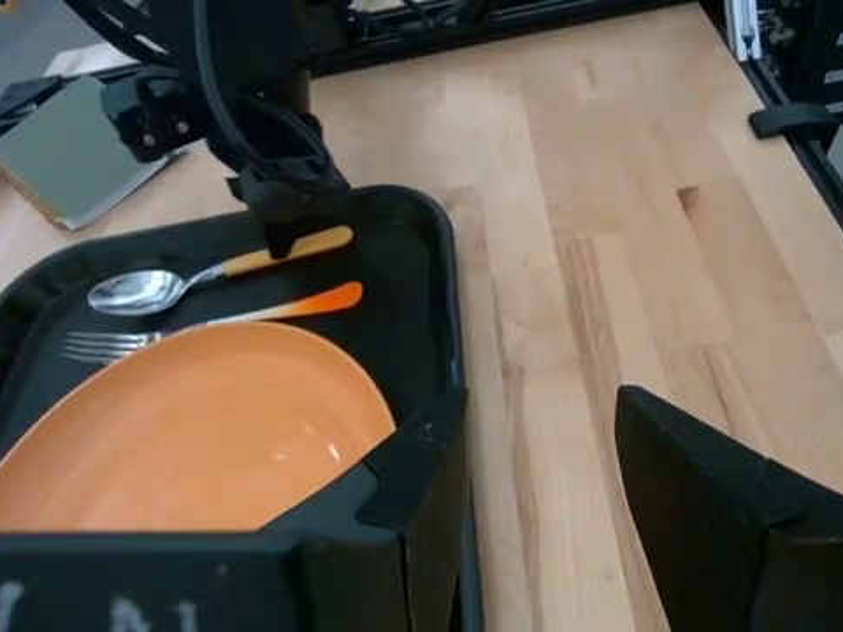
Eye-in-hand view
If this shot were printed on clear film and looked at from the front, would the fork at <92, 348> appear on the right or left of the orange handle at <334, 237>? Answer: left
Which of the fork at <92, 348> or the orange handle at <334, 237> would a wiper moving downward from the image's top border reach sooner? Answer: the orange handle
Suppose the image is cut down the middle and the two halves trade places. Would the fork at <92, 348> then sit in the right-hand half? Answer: yes
